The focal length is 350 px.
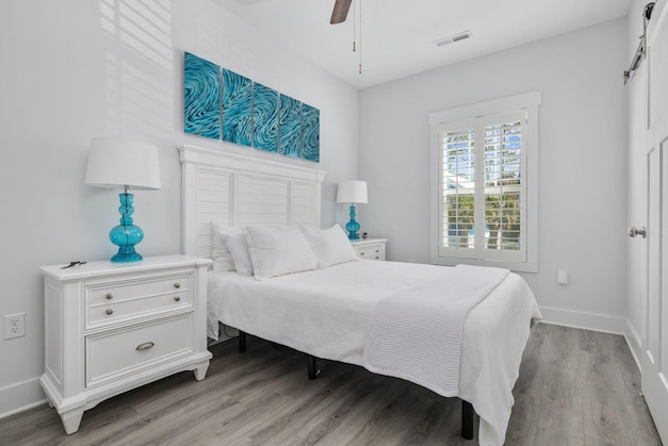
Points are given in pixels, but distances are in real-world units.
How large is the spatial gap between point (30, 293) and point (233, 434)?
4.65 feet

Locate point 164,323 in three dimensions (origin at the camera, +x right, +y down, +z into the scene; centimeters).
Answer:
(-101, 60, 207)

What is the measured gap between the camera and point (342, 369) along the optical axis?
7.87ft

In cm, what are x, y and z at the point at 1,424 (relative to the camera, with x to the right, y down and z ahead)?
(-171, 104, 178)

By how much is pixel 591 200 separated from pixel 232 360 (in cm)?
348

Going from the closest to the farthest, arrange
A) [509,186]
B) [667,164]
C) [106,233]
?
[667,164]
[106,233]
[509,186]

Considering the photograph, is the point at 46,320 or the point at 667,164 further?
the point at 46,320

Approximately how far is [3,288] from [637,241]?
4186 millimetres

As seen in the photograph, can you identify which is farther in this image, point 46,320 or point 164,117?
point 164,117

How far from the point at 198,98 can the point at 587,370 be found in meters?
3.49

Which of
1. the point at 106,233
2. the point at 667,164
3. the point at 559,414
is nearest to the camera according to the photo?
the point at 667,164

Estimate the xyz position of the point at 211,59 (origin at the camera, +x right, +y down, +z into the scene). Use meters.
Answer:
(-1.03, -1.37, 2.91)

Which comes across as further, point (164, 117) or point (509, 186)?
point (509, 186)

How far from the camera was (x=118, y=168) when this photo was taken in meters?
1.94

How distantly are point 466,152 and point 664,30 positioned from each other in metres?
2.31

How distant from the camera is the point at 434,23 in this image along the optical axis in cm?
322

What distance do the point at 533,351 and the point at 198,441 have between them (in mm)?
2456

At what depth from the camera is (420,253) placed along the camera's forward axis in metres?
4.31

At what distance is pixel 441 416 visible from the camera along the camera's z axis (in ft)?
6.03

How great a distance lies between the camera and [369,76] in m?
4.40

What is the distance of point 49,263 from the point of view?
2029mm

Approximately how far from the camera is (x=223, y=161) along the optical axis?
9.64 feet

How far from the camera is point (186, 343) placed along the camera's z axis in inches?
85.9
